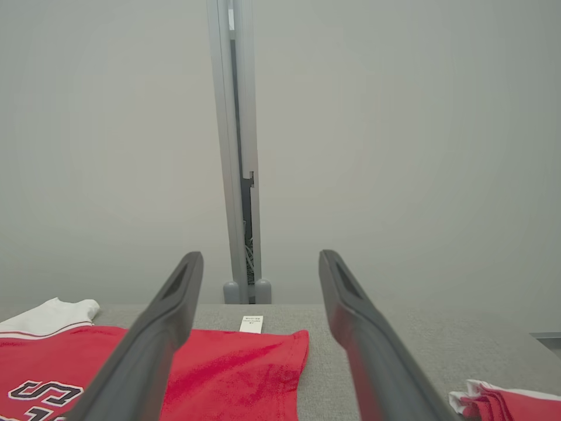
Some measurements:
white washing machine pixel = No white washing machine in view.
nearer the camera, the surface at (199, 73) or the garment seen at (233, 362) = The garment seen at (233, 362).
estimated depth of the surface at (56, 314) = 35 cm.
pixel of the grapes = Not in this picture.
